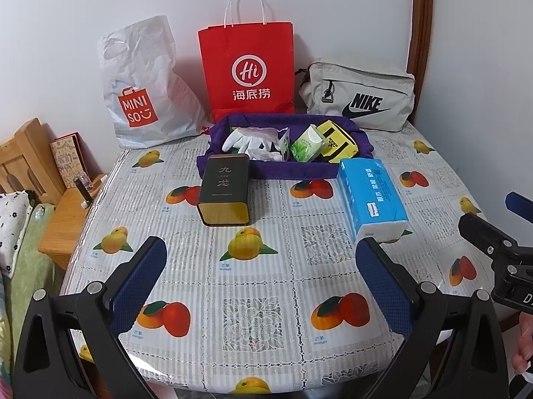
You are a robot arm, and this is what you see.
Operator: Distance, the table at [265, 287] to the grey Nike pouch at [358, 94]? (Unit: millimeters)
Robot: Looks like 518 mm.
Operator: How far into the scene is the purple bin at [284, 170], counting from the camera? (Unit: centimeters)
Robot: That's 44.3 cm.
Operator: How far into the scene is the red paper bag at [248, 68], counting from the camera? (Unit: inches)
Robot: It's about 20.3 in away.
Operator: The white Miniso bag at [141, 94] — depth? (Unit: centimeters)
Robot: The white Miniso bag at [141, 94] sits about 43.7 cm away.
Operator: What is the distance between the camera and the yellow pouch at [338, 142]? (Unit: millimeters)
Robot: 469 mm, roughly.
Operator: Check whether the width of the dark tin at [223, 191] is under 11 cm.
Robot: Yes
